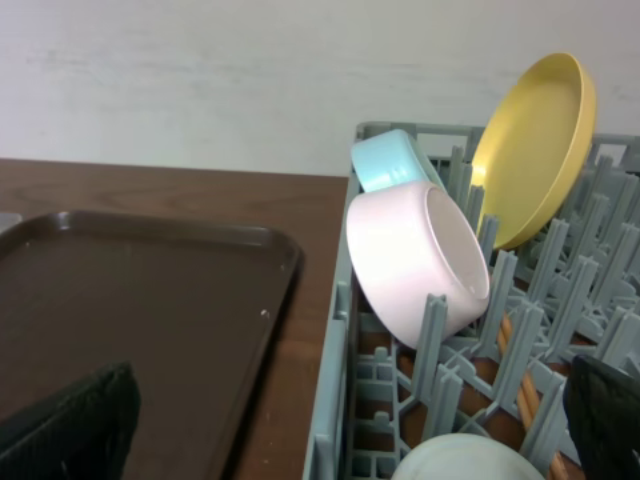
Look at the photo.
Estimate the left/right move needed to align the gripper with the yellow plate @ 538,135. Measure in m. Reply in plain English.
Around 0.180 metres to the right.

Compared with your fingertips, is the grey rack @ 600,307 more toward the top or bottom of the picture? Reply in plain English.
The grey rack @ 600,307 is closer to the top edge than the fingertips.

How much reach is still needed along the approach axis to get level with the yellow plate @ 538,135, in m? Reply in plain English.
Approx. 0.335 metres.

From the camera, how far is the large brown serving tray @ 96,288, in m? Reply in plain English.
Depth: 0.382 metres.

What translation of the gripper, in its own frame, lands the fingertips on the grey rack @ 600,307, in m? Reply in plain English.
The TCP reaches the grey rack @ 600,307 after a tool-frame translation of 0.214 metres to the right, 0.131 metres down and 0.233 metres forward.

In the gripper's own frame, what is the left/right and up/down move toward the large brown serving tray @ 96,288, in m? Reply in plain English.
Move 0.220 metres to the left and 0.128 metres down.

